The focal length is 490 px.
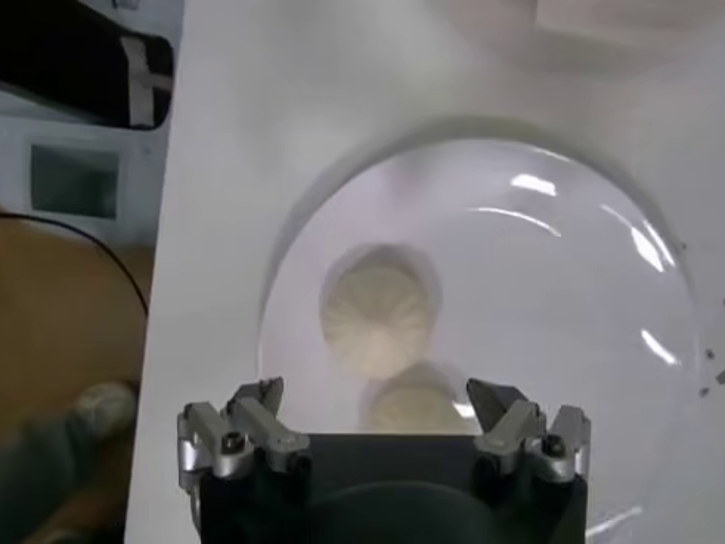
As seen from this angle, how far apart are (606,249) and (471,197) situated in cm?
10.5

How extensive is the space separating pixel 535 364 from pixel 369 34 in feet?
0.92

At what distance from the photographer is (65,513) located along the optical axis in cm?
117.8

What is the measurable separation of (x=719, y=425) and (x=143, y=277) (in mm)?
1003

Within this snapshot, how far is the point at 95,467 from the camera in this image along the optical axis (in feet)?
3.57

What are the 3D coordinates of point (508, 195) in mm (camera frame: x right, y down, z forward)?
(107, -55, 360)

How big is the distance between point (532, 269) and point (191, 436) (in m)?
0.28

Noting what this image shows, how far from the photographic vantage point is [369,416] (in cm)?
35.7

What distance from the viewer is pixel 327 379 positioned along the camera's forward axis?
36.5 cm

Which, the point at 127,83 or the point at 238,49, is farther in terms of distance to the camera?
the point at 127,83

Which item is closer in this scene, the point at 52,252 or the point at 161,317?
the point at 161,317

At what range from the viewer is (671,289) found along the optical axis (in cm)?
35.6

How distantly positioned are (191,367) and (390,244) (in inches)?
7.09

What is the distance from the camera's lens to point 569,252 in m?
0.36

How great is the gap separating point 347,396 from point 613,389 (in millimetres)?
199

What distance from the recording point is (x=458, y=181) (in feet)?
1.17

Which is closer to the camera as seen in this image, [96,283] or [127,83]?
[127,83]

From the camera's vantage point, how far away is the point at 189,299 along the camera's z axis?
0.38 meters

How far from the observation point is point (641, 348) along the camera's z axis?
1.194 feet

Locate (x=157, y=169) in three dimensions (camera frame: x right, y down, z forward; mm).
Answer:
(-379, -189, 895)

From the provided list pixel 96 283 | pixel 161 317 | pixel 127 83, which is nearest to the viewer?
pixel 161 317

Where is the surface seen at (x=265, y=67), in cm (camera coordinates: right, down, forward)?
(-7.6, -15.8, 37.8)

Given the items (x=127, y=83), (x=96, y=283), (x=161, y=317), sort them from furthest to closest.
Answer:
(x=96, y=283)
(x=127, y=83)
(x=161, y=317)
